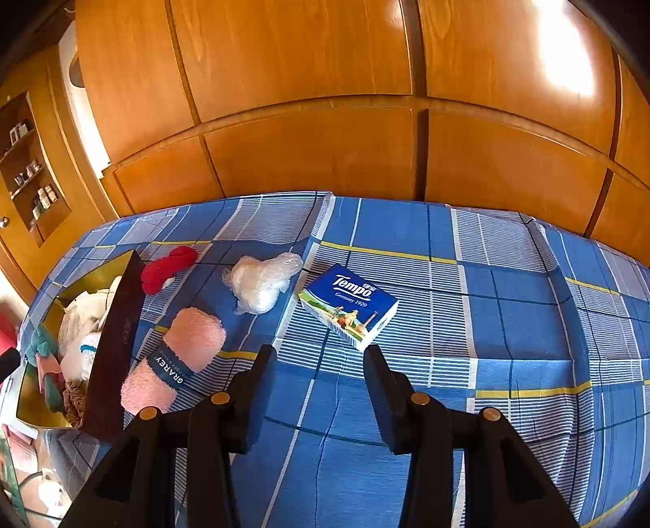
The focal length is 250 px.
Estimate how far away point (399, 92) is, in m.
0.252
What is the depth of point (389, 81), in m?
0.244
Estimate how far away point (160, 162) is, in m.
0.432
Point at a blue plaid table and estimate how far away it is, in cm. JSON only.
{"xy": [508, 317], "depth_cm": 20.0}
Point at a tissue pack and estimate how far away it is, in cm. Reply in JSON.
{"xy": [348, 306], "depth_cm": 20.3}
